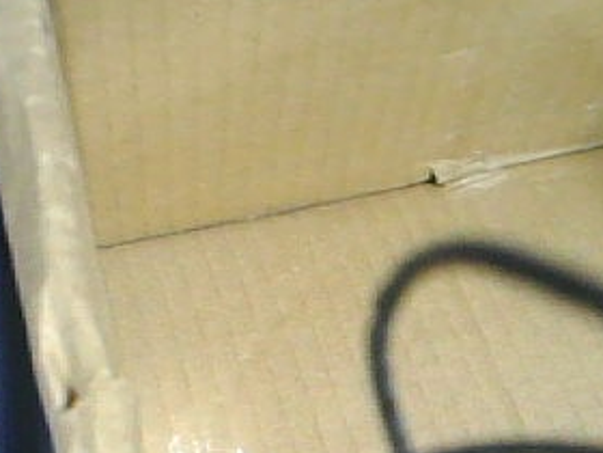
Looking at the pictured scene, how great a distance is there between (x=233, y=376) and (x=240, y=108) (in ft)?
0.263

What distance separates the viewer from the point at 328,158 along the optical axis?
13.03 inches

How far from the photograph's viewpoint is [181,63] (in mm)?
282

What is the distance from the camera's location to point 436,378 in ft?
1.065

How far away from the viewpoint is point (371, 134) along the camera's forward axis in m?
0.328

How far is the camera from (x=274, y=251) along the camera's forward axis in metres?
0.344

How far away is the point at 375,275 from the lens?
346mm

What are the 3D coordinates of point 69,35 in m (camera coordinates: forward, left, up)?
(0.266, 0.058, 0.048)

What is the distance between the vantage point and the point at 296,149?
0.322 m

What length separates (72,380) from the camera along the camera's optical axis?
0.097m

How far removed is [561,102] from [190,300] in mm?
132

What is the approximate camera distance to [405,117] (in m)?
0.326

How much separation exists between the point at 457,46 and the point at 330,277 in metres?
0.082

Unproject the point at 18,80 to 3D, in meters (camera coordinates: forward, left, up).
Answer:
(0.117, 0.031, 0.016)

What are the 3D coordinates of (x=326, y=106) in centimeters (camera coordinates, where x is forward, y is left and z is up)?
(31.0, -0.7, 3.4)

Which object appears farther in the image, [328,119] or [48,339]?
[328,119]

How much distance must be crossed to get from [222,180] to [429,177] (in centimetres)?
7.8

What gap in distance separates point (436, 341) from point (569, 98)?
86 mm

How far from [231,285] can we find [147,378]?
0.040 metres

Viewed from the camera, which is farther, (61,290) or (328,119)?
(328,119)
